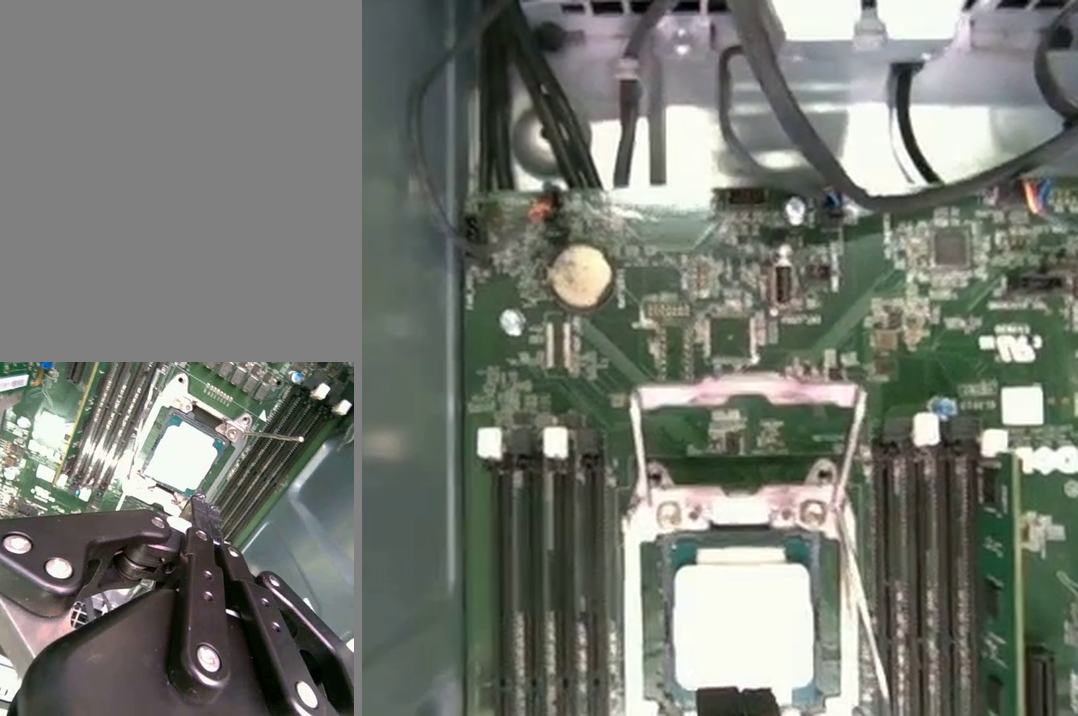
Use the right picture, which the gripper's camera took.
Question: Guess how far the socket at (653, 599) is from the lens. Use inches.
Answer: 9.8

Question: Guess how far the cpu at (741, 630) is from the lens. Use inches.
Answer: 9.5

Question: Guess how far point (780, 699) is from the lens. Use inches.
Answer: 9.5

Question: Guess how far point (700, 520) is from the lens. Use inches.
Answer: 9.8

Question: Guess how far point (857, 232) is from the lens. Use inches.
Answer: 10.4

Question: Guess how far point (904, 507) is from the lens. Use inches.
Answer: 9.9

